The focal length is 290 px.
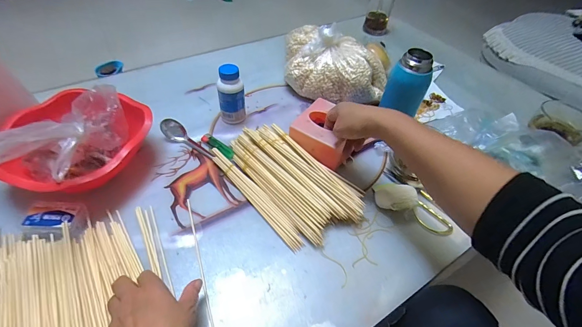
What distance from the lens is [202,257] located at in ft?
1.53

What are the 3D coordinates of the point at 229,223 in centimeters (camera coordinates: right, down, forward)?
(-10.7, 10.5, 51.1)

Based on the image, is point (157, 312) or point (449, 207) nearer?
point (157, 312)

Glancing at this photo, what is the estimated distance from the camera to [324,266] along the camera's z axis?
0.47m

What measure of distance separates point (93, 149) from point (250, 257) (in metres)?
0.36

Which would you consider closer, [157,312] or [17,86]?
[157,312]

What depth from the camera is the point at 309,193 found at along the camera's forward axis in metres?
0.52

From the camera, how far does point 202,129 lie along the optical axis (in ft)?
2.17

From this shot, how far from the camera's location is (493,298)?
488 millimetres

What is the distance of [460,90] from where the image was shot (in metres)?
0.88

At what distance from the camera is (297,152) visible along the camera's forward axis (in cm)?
57.5

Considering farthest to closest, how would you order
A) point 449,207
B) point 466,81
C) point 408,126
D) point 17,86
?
point 466,81
point 17,86
point 408,126
point 449,207

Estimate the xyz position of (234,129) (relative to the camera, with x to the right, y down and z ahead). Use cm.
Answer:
(-13.2, -7.9, 68.1)

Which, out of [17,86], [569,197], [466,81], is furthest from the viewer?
[466,81]

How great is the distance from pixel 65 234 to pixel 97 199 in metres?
0.07

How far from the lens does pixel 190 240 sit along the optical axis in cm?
48.5

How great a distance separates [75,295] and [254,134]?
37.6cm

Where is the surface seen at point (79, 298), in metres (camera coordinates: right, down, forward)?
(-0.289, 0.184, 0.403)

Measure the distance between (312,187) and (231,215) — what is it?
15.1 centimetres

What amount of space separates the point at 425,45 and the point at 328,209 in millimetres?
772

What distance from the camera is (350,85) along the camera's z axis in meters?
0.68

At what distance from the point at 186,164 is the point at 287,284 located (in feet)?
1.03

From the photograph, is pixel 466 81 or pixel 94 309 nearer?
pixel 94 309
